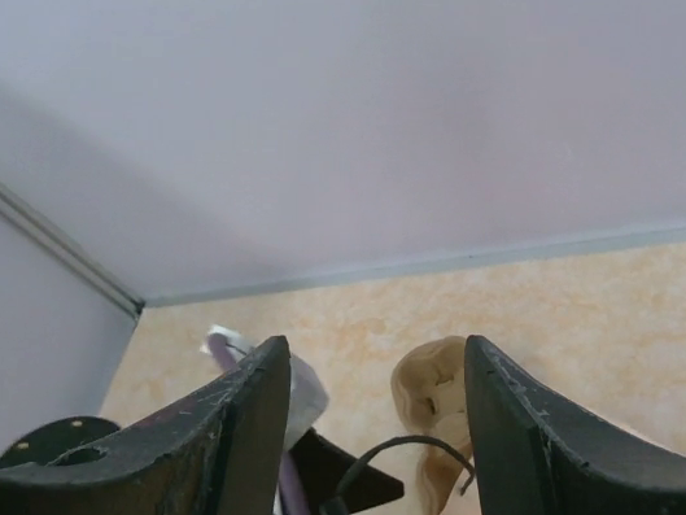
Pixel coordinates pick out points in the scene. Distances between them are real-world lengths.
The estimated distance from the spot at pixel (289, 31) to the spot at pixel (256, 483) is 21.6 in.
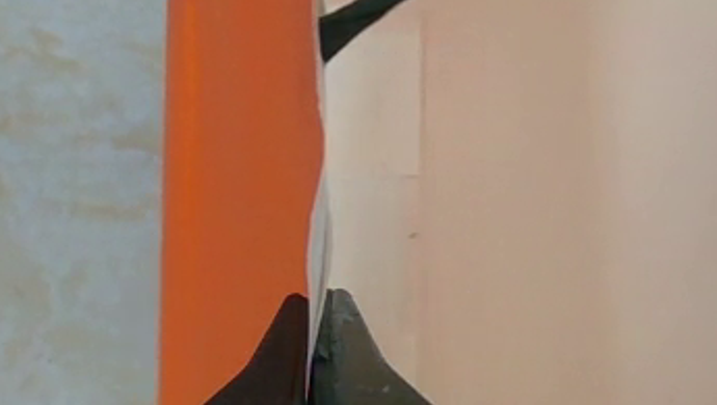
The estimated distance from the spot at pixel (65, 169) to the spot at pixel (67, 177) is 0.3 in.
